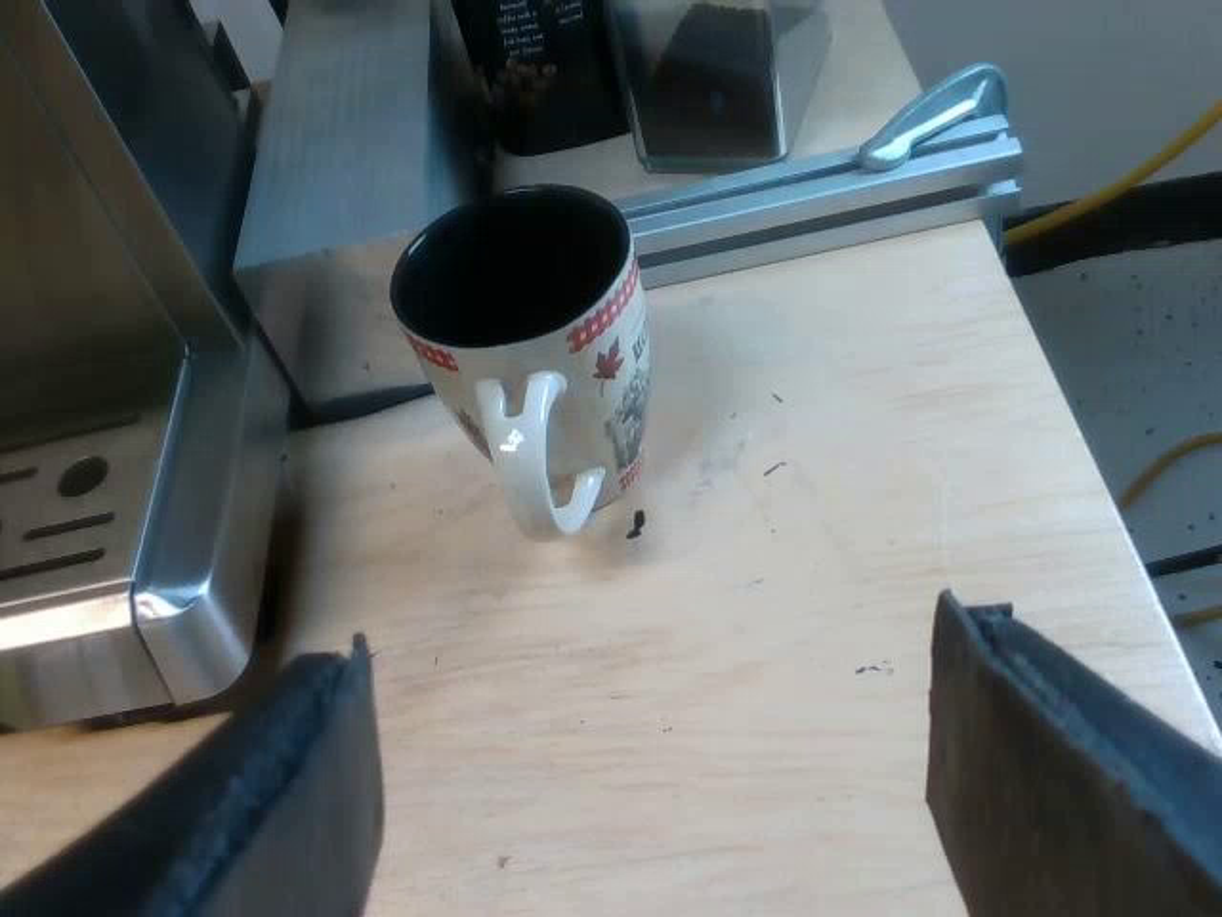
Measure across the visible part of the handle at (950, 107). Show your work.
Actual span ≈ 7.5 cm
Endpoints: (858, 153), (1005, 80)
Span in pixels = √((1005 - 858)² + (153 - 80)²) = 164 px
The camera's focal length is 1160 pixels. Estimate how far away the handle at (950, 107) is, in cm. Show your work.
Distance from the camera = focal length · actual span / span in pixels = 1160 · 7.5 / 164 = 53.0 cm
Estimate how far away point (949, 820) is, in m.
0.114
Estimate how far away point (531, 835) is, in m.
0.360
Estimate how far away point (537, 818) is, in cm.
36.4
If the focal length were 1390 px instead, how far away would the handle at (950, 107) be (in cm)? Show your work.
Distance from the camera = focal length · actual span / span in pixels = 1390 · 7.5 / 164 = 63.6 cm
